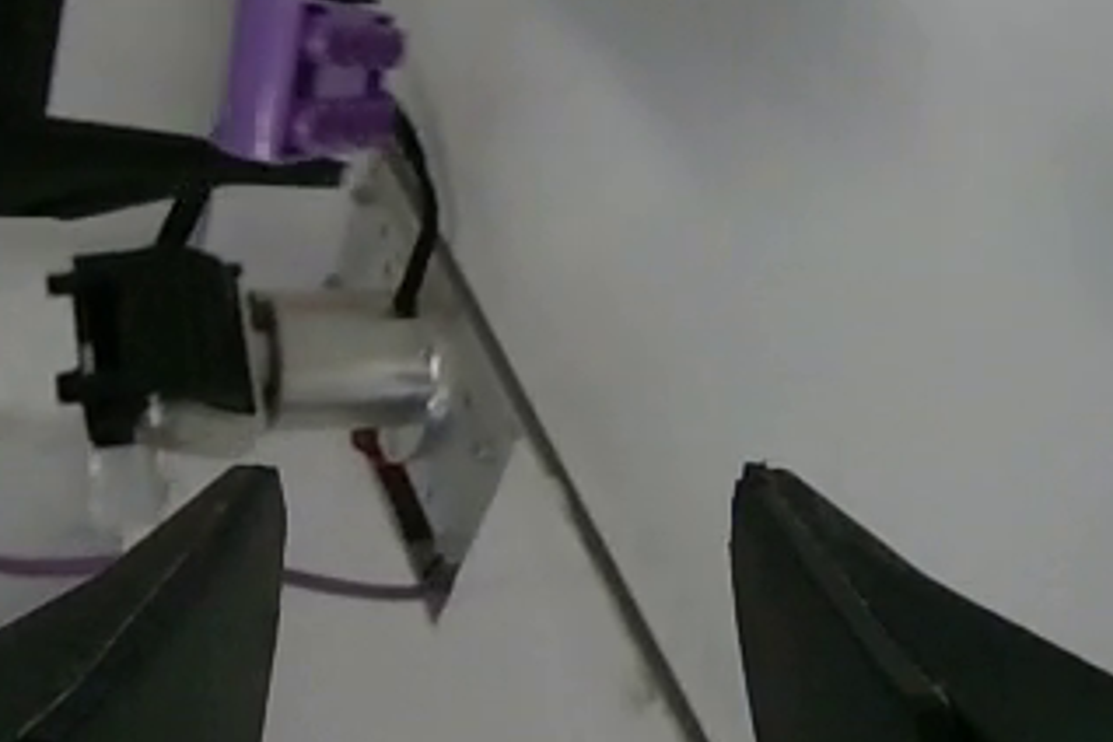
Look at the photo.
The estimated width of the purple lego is 3.2 cm.
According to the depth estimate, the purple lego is 25.9 cm from the camera.
